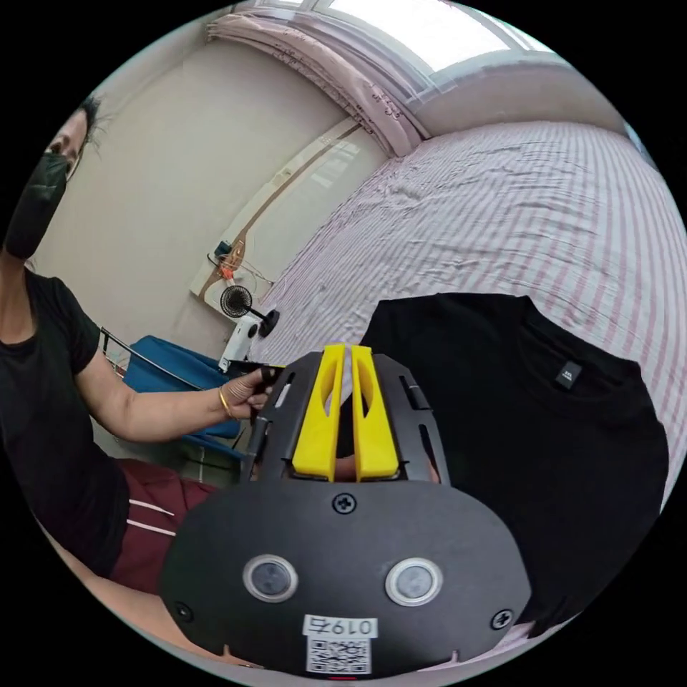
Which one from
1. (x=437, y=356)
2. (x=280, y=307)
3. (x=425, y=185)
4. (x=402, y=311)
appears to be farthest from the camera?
(x=280, y=307)

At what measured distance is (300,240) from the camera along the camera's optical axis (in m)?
1.573

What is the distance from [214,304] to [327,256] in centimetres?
117.4

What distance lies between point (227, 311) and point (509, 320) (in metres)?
1.295

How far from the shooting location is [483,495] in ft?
0.656

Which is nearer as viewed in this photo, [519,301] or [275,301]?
[519,301]

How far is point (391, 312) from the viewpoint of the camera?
0.521 meters

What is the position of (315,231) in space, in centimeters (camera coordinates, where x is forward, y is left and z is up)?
(157.8, 27.3, 102.6)

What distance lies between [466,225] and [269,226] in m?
1.550

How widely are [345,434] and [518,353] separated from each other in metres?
0.366

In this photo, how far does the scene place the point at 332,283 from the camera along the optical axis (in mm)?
881

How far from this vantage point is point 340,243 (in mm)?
1090

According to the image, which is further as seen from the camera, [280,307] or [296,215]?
[296,215]

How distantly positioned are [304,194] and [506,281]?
1749 millimetres

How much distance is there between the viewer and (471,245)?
418 mm

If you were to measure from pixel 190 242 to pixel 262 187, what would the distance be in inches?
31.67

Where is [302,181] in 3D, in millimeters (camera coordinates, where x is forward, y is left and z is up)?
(1349, 378, 1434)

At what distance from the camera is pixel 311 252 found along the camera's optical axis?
1407mm

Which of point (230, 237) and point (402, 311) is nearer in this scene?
point (402, 311)

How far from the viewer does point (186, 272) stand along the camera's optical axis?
1.413 metres

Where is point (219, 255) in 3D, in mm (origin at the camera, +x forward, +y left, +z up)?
(1398, 1077, 793)

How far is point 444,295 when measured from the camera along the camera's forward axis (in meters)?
0.405

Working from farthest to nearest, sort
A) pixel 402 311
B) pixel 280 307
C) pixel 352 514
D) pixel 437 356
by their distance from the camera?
1. pixel 280 307
2. pixel 402 311
3. pixel 437 356
4. pixel 352 514
